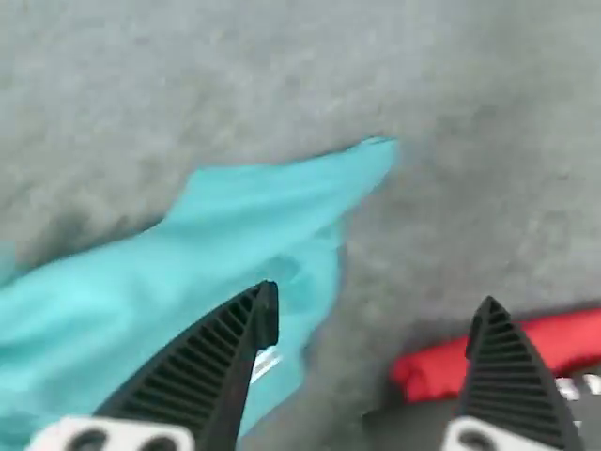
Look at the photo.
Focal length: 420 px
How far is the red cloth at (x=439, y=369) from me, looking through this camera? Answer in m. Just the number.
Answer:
0.215
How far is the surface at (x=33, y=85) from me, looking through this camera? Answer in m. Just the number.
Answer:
0.200
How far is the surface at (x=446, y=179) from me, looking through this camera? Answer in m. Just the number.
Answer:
0.236
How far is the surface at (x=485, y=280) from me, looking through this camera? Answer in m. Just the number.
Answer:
0.247
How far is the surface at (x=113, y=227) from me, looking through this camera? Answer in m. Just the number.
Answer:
0.213
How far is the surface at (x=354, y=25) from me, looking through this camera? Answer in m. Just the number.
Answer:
0.220
